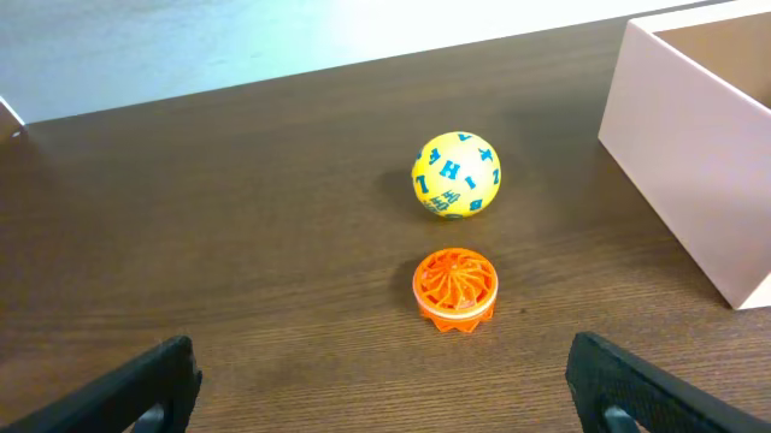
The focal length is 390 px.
(1) Of the toy near (455, 278) and the yellow ball, which is nearer to your fingertips? Reply in plain English.
Solution: Among the toy near (455, 278) and the yellow ball, the end effector's fingertips are closer to the toy.
